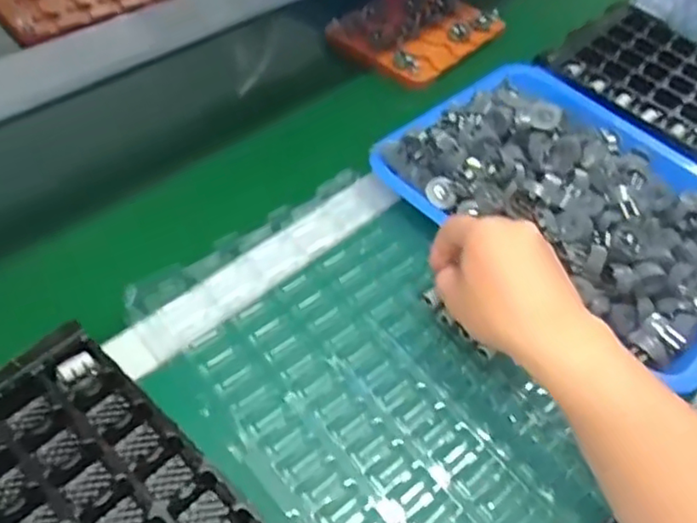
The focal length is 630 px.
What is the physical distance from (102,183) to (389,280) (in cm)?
103.1

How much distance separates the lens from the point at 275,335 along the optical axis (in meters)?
0.480

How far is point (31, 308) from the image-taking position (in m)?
1.465

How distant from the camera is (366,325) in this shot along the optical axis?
493 mm

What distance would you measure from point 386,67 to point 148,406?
0.480 meters

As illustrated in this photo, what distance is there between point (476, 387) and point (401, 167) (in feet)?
0.692

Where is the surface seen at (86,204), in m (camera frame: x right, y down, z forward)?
(-0.585, -0.126, 1.398)

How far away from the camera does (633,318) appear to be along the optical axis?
1.672 feet

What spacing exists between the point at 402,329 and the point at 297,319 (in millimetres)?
82

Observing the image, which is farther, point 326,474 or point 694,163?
point 694,163

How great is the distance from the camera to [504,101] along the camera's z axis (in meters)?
0.591

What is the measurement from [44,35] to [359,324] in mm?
522

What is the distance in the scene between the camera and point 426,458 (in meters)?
0.422

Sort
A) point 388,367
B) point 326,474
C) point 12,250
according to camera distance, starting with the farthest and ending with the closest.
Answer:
point 12,250
point 388,367
point 326,474

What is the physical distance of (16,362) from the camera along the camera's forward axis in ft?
1.362

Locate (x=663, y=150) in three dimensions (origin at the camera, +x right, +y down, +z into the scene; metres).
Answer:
(0.314, -0.111, 0.629)

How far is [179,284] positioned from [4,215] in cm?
105.3

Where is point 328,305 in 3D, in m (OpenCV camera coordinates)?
(-0.016, 0.035, 0.501)

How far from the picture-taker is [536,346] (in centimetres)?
40.0

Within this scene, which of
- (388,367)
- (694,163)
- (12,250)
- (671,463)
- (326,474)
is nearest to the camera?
(671,463)

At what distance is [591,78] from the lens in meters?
0.719

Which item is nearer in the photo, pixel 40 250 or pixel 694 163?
pixel 694 163
